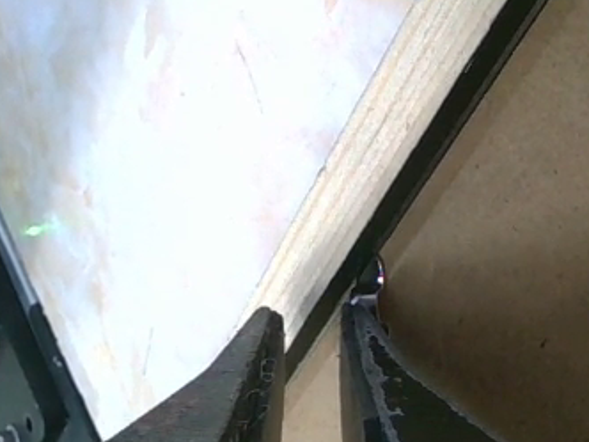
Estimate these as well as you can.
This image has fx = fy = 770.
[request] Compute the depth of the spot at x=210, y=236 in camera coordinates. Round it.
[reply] 21 cm.
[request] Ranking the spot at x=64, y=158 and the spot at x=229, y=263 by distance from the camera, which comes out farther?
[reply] The spot at x=64, y=158.
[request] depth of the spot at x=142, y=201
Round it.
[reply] 24 cm.
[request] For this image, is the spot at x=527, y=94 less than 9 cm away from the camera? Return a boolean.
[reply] False
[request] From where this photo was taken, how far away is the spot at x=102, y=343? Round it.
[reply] 28 cm.
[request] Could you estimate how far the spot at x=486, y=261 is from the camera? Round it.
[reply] 13 cm.
